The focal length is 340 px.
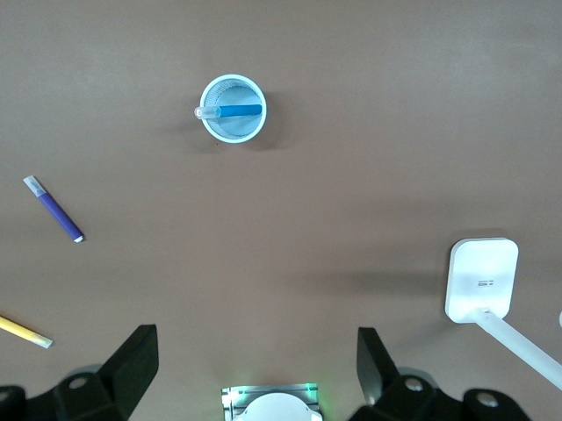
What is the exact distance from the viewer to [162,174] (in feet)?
1.89

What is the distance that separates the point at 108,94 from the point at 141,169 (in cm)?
12.8

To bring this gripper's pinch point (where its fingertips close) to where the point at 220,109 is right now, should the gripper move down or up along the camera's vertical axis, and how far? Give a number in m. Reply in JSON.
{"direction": "up", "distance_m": 0.205}

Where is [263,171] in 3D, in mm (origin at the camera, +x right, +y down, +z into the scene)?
(-33, -69, 579)

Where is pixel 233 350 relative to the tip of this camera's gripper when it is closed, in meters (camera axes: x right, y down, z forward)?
(-0.088, 0.213, 0.503)

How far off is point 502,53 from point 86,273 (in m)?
0.81

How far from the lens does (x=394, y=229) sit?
2.012 ft

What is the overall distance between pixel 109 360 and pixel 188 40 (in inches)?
20.55

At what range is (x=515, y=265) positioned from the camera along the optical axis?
24.29 inches

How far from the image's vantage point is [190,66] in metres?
0.53

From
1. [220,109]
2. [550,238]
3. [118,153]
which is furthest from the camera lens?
[550,238]

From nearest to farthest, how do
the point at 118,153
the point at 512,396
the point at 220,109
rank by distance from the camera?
the point at 220,109 → the point at 118,153 → the point at 512,396

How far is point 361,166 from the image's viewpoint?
582 millimetres

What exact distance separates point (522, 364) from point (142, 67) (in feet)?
3.01

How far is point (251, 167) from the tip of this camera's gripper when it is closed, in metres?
0.44

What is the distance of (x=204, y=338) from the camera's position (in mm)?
658

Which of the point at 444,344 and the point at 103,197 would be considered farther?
the point at 444,344

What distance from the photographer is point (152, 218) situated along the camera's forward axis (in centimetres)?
59.4

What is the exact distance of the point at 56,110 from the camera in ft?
1.78

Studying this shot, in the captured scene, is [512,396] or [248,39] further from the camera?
[512,396]

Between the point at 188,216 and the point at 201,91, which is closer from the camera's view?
the point at 201,91

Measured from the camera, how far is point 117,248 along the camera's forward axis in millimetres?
606

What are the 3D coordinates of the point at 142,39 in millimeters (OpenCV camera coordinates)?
(-217, -268, 521)

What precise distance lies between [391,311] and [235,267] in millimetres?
312

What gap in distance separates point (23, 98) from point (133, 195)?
0.733ft

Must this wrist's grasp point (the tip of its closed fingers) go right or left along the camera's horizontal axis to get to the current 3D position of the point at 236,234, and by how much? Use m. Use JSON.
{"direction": "left", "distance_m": 0.072}

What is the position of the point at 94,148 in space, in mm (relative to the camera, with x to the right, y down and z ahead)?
(-314, -105, 561)
